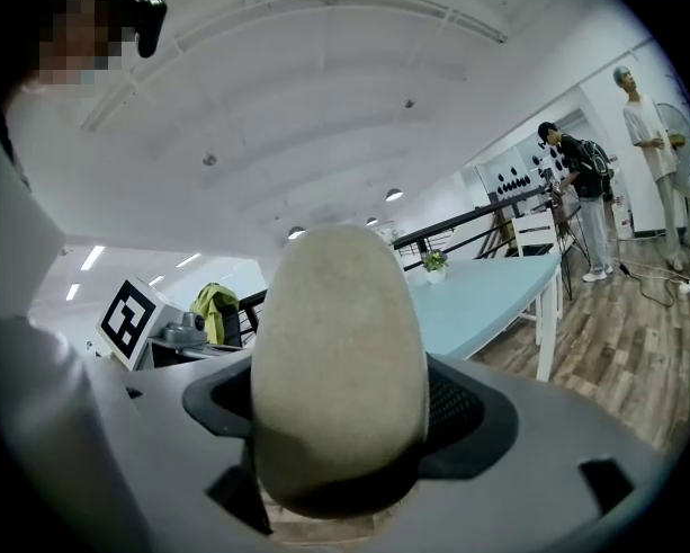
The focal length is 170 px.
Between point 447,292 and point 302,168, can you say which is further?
point 302,168

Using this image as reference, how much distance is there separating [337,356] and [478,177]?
5754 mm

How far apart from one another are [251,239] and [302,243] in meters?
5.028

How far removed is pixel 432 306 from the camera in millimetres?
527

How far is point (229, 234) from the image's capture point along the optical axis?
3429mm

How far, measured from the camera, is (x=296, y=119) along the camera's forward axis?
204.4 centimetres

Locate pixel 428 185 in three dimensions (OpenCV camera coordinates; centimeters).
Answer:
(240.1, -260.6, 422.2)

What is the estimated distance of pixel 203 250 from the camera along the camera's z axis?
108.82 inches

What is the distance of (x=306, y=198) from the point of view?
15.237 ft

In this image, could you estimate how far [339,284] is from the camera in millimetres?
90

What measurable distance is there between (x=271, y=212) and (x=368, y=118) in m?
3.435

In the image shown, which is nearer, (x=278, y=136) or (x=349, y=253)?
(x=349, y=253)

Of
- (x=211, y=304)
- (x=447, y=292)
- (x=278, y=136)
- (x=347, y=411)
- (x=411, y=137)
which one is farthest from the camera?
(x=411, y=137)

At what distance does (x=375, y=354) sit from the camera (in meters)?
0.077

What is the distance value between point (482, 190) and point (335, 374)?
567.6 cm

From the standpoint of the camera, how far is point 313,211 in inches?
210.03

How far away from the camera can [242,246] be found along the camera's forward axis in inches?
157.53

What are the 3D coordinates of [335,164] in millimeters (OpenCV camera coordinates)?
(-225, -2751, 3722)

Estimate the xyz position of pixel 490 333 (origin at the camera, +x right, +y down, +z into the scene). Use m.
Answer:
(0.337, 0.137, 0.316)

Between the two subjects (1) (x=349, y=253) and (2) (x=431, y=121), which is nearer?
(1) (x=349, y=253)

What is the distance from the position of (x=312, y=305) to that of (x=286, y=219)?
18.625 ft

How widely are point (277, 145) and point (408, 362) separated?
3.637m

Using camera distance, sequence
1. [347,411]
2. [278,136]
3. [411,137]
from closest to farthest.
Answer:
[347,411]
[278,136]
[411,137]
